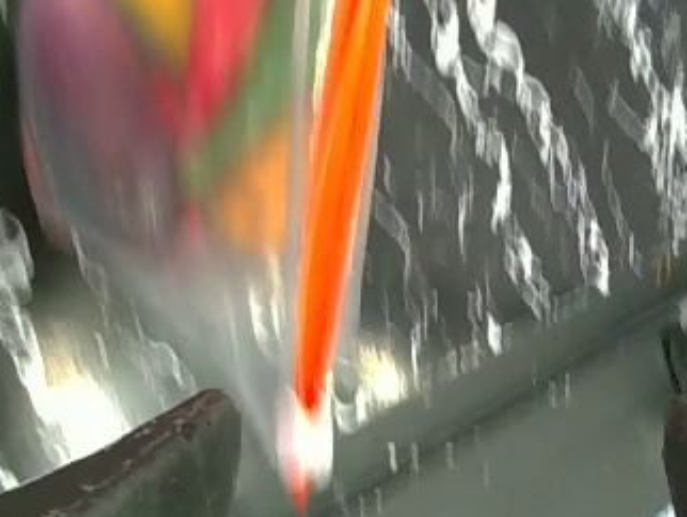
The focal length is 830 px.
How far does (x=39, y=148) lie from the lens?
0.38 metres

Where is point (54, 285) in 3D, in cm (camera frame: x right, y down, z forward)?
(-12.7, 1.2, 39.2)

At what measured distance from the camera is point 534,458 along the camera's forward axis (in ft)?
1.63

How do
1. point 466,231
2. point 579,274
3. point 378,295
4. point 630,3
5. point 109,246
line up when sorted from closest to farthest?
point 109,246
point 378,295
point 466,231
point 579,274
point 630,3

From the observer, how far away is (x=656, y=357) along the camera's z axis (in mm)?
559

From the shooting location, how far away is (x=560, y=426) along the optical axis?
1.672 ft

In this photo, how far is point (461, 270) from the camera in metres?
0.50

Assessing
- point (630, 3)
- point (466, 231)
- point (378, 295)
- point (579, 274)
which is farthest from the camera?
point (630, 3)

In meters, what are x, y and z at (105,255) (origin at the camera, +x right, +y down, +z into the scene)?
(-0.105, -0.001, 0.394)

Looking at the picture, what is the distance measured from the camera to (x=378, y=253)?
473 millimetres

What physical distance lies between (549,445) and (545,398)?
29mm

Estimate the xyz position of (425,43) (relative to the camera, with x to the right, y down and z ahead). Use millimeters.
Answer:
(51, -131, 513)

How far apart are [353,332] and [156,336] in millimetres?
105

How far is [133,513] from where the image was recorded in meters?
0.10

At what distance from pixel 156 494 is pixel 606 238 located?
0.50 m

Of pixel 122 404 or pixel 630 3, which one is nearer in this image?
pixel 122 404

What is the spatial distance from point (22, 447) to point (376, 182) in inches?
8.88

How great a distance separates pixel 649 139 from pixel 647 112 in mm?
21

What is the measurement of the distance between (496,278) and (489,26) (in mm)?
166

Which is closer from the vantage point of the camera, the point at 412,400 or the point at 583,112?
the point at 412,400

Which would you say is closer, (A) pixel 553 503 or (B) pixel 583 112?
(A) pixel 553 503

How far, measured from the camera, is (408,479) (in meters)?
0.46

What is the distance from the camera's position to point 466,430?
48.2 cm
